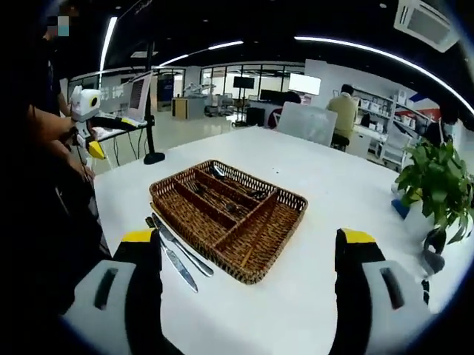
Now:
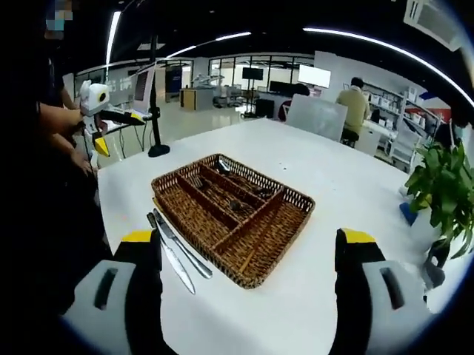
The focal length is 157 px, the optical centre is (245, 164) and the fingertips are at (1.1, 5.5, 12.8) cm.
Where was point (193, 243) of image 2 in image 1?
[193, 244]
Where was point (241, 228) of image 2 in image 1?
[238, 227]
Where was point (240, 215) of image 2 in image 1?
[236, 216]
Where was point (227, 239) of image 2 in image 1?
[226, 237]
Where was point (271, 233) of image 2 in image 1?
[267, 231]
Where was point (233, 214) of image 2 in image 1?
[230, 215]
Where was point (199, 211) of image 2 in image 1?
[197, 214]
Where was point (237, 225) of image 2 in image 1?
[235, 224]
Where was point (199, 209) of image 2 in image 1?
[197, 212]
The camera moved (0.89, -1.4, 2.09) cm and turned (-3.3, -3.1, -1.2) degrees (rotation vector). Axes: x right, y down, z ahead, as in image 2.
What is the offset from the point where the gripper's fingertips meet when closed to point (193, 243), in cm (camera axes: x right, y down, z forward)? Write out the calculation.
Match in image 1: (193, 244)
Lens distortion: too large to triangulate
Depth by eye ~ 27.6 cm
Right of the camera ~ -10.5 cm
Down from the camera ~ 16.1 cm
From the fingertips = (right, down, depth) - fingertips = (-10.5, 16.1, 27.6) - (1.1, 5.5, 12.8) = (-11.6, 10.6, 14.8) cm
Is that point where the fingertips would close? no
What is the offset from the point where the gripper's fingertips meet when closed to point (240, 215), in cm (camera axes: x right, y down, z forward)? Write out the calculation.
Match in image 1: (236, 216)
Lens distortion: small
Corrected for the turn = (236, 216) rotated by (3.3, 3.1, 1.2) degrees = (244, 206)
Shift in y = 206 - 215 = -9 px, too small to triangulate
Depth by eye ~ 35.7 cm
Right of the camera ~ -1.2 cm
Down from the camera ~ 12.1 cm
From the fingertips = (right, down, depth) - fingertips = (-1.2, 12.1, 35.7) - (1.1, 5.5, 12.8) = (-2.3, 6.6, 22.9) cm
Is that point where the fingertips would close? no
